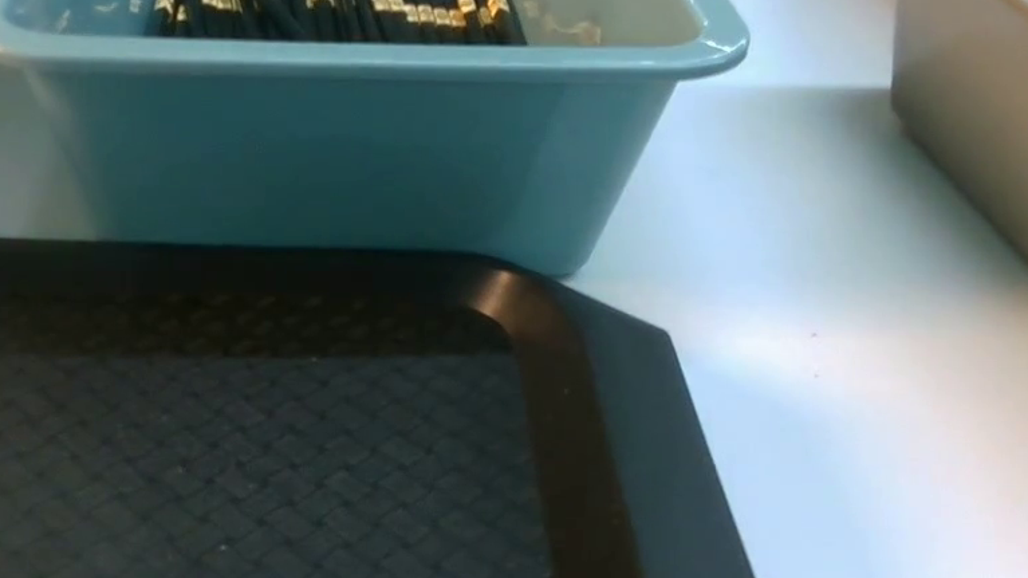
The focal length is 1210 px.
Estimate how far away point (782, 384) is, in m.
0.393
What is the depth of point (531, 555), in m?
0.310
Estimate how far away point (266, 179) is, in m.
0.390
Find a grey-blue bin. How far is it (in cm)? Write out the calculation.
Position in the image: (244, 142)
Edge pixels: (34, 90), (672, 90)
Size in pixels = 672 − 34 = 638 px
Actual size ≈ 18.8 cm
Distance from the camera = focal length × actual size ÷ size in pixels = 1210 × 18.8 ÷ 638 = 35.7 cm
